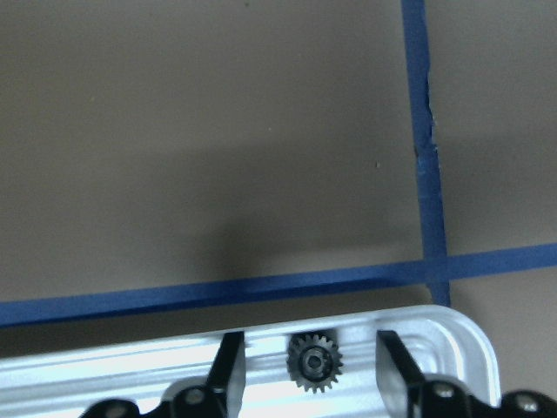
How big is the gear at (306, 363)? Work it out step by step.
Real size ~ 2.0 cm
Opposite edges: (287, 363), (341, 363)
Apparent size = 341 - 287 = 54 px
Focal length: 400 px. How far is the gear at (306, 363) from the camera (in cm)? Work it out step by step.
Depth = focal length * real size / apparent size = 400 * 2.0 / 54 = 14.8 cm
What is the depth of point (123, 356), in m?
0.157
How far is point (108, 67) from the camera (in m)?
0.162
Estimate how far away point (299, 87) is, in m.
0.167
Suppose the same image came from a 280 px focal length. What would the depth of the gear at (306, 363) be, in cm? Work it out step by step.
Depth = focal length * real size / apparent size = 280 * 2.0 / 54 = 10.4 cm
